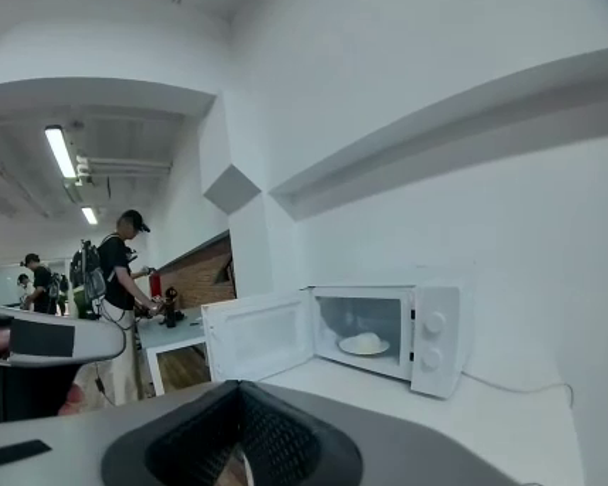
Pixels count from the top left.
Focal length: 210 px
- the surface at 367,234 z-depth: 3 ft.
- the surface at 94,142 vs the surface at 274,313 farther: The surface at 94,142.
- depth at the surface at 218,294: 6 ft.
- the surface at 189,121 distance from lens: 7 ft.
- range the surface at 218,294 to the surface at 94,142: 9 ft.
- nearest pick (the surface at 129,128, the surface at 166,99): The surface at 166,99.
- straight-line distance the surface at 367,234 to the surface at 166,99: 4 ft.
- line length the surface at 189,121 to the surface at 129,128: 3 ft.
